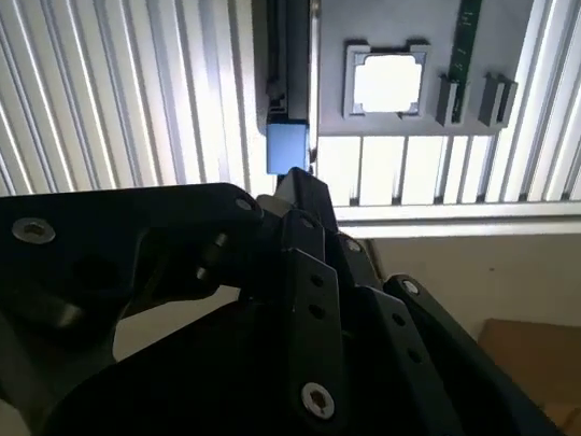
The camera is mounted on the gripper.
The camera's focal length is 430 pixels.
Input: What distance is pixel (61, 209) from the camera at? Measure in centimeters. Number only.
Output: 7.9
Input: If you measured from the camera, would pixel (332, 59) or pixel (398, 345) be closer?
Output: pixel (398, 345)
Input: Looking at this photo, would you say pixel (472, 363) is nearer to the camera than pixel (210, 360)? Reply YES or NO.
Output: NO
Input: Measured from the camera, is pixel (578, 281) farther than pixel (455, 427)? Reply YES or NO.
Output: YES
Input: How far apart are pixel (455, 427) and pixel (61, 209) in real space, point to point? Measure in centimeters. Number only.
Output: 7.9
